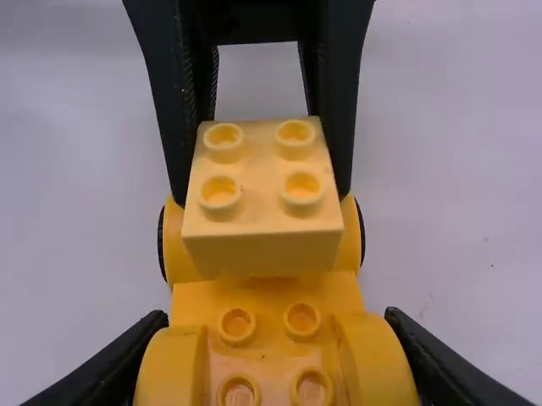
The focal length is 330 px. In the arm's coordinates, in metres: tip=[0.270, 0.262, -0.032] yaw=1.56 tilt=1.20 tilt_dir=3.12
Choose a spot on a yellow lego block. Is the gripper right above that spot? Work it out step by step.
Yellow lego block: pixel (264, 217)
Spot straight below the gripper: (274, 328)
Offset right in the picture: about -0.002 m
Offset up in the picture: about 0.008 m
Picture right, in the arm's axes = (cos(yaw), sin(yaw)) = (cos(1.56), sin(1.56)) = (0.011, 1.000)
Picture up, in the arm's axes = (-sin(yaw), cos(yaw)) = (-1.000, 0.011)
Move = offset right * picture right + offset up * picture up = -0.002 * (0.011, 1.000) + 0.008 * (-1.000, 0.011) = (-0.008, -0.002) m
New position = tip + move = (0.270, 0.262) + (-0.008, -0.002) = (0.262, 0.260) m
Length of the move = sqrt((-0.008)^2 + (-0.002)^2) = 0.008 m
Lined up (within 0.02 m)? 0.008 < 0.02, so yes
